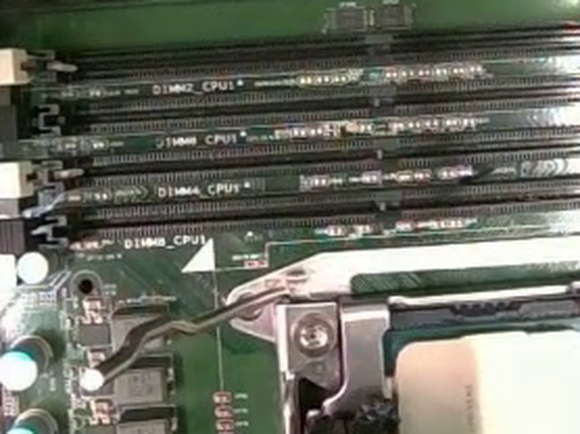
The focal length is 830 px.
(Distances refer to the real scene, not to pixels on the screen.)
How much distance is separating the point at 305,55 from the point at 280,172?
0.024 meters

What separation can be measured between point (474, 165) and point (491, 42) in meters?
0.025

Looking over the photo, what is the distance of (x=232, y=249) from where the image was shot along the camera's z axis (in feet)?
0.554

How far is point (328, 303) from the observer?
0.541 feet

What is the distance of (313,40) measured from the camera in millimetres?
163

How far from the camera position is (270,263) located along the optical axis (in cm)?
16.9

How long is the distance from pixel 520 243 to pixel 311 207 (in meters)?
0.043

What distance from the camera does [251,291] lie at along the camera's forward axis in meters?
0.169

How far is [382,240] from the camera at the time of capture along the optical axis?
0.551 feet

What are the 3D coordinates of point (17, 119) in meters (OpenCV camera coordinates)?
(-0.049, -0.018, 0.149)

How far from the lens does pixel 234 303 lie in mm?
169

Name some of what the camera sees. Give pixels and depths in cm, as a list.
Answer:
- socket [330, 349]: 16.6 cm
- cpu [497, 420]: 16.5 cm

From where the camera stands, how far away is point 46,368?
0.169 m

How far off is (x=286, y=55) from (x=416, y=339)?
6.1 cm

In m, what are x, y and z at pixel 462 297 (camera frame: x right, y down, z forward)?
(0.034, 0.016, 0.168)
